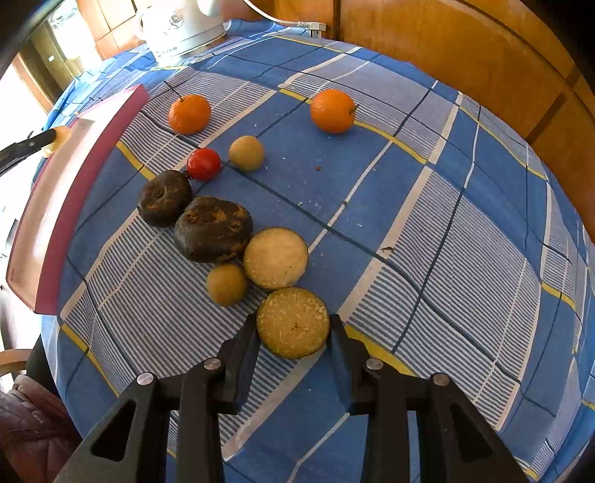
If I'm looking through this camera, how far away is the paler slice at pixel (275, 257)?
11.7 cm
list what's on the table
Two orange fruits, a red tomato, two dark brown lumpy items, two small tan round items, two pale cut round pieces, a pink-edged tray and a white appliance with a cord.
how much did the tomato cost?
Can't tell its price from a photo.
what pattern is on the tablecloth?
checks and stripes
